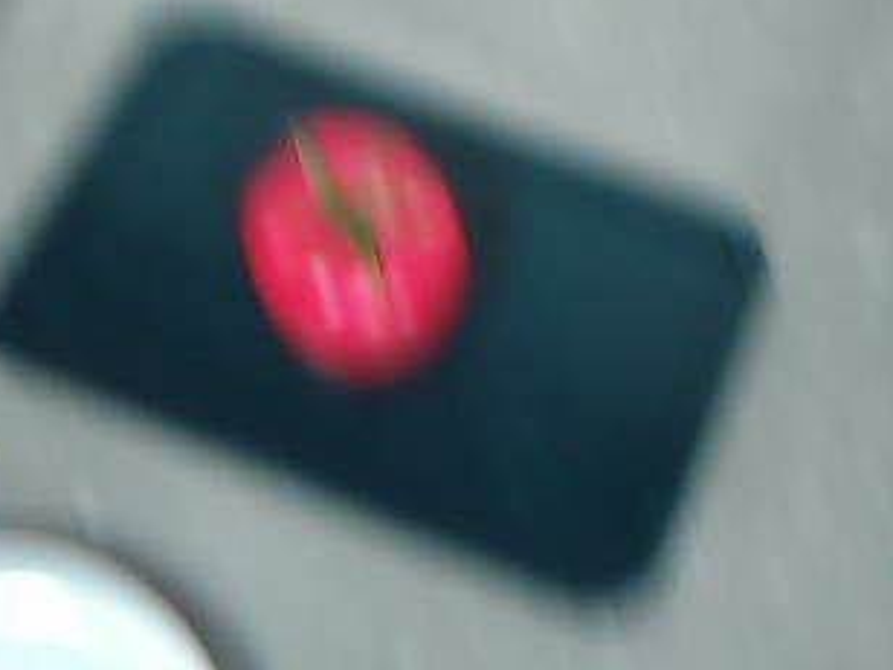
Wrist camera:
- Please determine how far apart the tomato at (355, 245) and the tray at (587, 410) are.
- Around 4.5in.
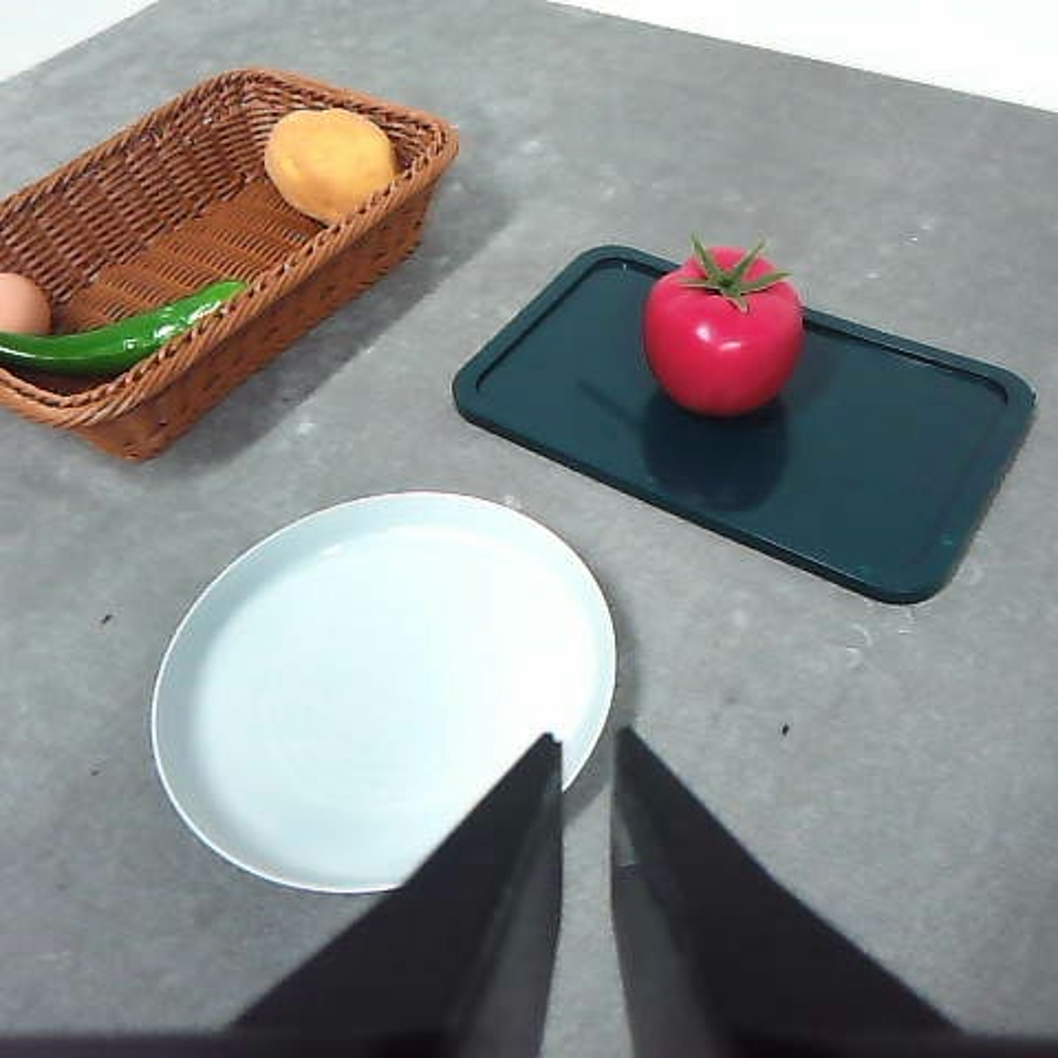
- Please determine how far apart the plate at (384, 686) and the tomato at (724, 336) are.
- Around 8.5in.
